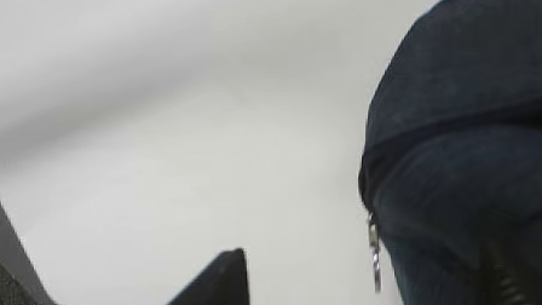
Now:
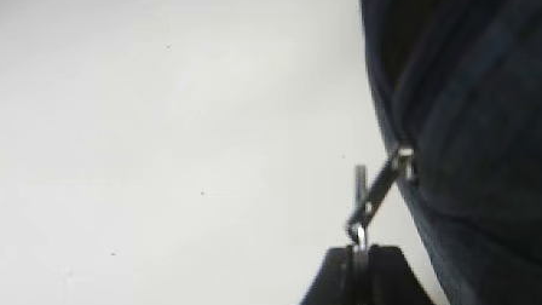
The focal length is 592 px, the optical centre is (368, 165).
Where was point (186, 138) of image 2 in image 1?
[258, 192]
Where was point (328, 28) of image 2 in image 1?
[355, 135]
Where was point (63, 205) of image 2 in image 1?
[179, 223]
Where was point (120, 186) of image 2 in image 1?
[215, 216]
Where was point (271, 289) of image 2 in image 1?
[299, 286]
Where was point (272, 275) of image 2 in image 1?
[301, 278]
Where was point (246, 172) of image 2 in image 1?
[292, 217]
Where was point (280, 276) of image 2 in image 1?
[305, 280]
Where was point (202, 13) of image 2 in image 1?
[277, 115]
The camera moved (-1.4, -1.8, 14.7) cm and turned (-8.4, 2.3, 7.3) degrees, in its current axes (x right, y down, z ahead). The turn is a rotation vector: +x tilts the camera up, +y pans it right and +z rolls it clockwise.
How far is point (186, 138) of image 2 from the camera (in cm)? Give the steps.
Same point in image 1: (258, 192)
Lens distortion: small
Corrected for the turn = (258, 192) rotated by (8.4, -2.3, -7.3) degrees = (232, 121)
Shift in x = 232 - 186 = 46 px
Pixels from centre = 232 - 368 = -136 px
Depth = (focal length · move right - pixels from centre · move ahead) / shift = (592 · (-1.4) - (-136) · 14.7) / 46 = (-828.8 - (-1999.2)) / 46 = 1170.4 / 46 = 25.4 cm
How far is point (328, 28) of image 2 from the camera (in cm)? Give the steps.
Same point in image 1: (355, 135)
Lens distortion: small
Corrected for the turn = (355, 135) rotated by (8.4, -2.3, -7.3) degrees = (321, 50)
Shift in y = 50 - 28 = 22 px
Pixels from centre = 50 - 165 = -115 px
Depth = (focal length · move down - pixels from centre · move ahead) / shift = (592 · (-1.8) - (-115) · 14.7) / 22 = (-1065.6 - (-1690.5)) / 22 = 624.9 / 22 = 28.4 cm
